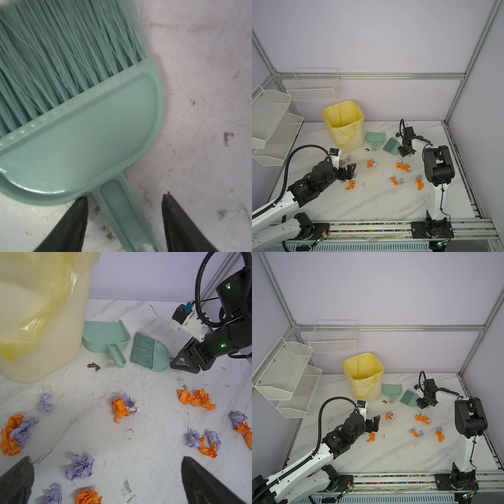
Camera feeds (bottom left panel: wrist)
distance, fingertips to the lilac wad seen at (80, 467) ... 6.7 inches
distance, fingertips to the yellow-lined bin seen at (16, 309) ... 6.9 inches
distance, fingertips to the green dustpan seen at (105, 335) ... 15.3 inches
